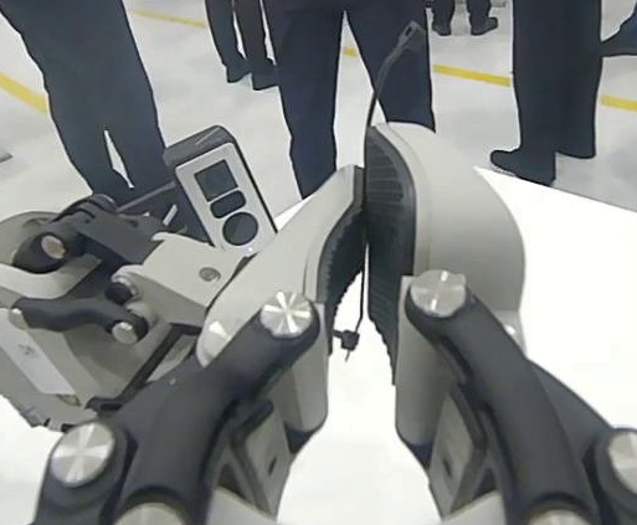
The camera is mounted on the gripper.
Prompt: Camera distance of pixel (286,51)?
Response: 1.2 m

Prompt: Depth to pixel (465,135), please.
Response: 2.2 m

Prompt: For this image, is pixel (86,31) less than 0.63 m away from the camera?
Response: nope

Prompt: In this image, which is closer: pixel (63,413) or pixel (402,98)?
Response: pixel (63,413)

